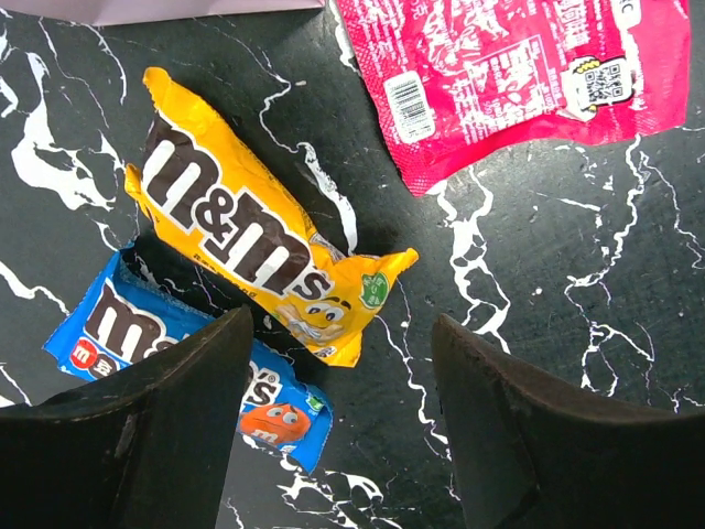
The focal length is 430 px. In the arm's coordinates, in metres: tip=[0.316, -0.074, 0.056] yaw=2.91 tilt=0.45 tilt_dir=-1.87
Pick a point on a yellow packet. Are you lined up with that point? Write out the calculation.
Yellow packet: pixel (214, 203)
Where the gripper would land: (338, 311)
Gap right in the image ≈ -0.040 m
Gap up in the image ≈ 0.040 m
Image right, in the arm's axes = (cos(yaw), sin(yaw)) = (cos(2.91), sin(2.91)) = (-0.973, 0.230)
Image up, in the arm's axes = (-sin(yaw), cos(yaw)) = (-0.230, -0.973)
Move = gap right * image right + gap up * image up = -0.040 * (-0.973, 0.230) + 0.040 * (-0.230, -0.973) = (0.030, -0.048) m
Goal = tip + move = (0.316, -0.074) + (0.030, -0.048) = (0.346, -0.122) m
Length of the move = sqrt(0.030^2 + (-0.048)^2) = 0.057 m
Lined up (within 0.02 m)? 0.057 >= 0.02, so no
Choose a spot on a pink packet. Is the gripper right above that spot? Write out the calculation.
Pink packet: pixel (470, 77)
Where the gripper would land: (338, 311)
Gap right in the image ≈ 0.045 m
Gap up in the image ≈ 0.077 m
Image right, in the arm's axes = (cos(yaw), sin(yaw)) = (cos(2.91), sin(2.91)) = (-0.973, 0.230)
Image up, in the arm's axes = (-sin(yaw), cos(yaw)) = (-0.230, -0.973)
Move = gap right * image right + gap up * image up = 0.045 * (-0.973, 0.230) + 0.077 * (-0.230, -0.973) = (-0.061, -0.065) m
Goal = tip + move = (0.316, -0.074) + (-0.061, -0.065) = (0.255, -0.139) m
Length of the move = sqrt((-0.061)^2 + (-0.065)^2) = 0.089 m
Lined up (within 0.02 m)? 0.089 >= 0.02, so no
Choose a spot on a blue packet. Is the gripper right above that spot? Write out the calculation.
Blue packet: pixel (126, 320)
Where the gripper would land: (338, 311)
Gap right in the image ≈ -0.081 m
Gap up in the image ≈ -0.008 m
Image right, in the arm's axes = (cos(yaw), sin(yaw)) = (cos(2.91), sin(2.91)) = (-0.973, 0.230)
Image up, in the arm's axes = (-sin(yaw), cos(yaw)) = (-0.230, -0.973)
Move = gap right * image right + gap up * image up = -0.081 * (-0.973, 0.230) + (-0.008) * (-0.230, -0.973) = (0.081, -0.011) m
Goal = tip + move = (0.316, -0.074) + (0.081, -0.011) = (0.397, -0.085) m
Length of the move = sqrt(0.081^2 + (-0.011)^2) = 0.082 m
Lined up (within 0.02 m)? 0.082 >= 0.02, so no
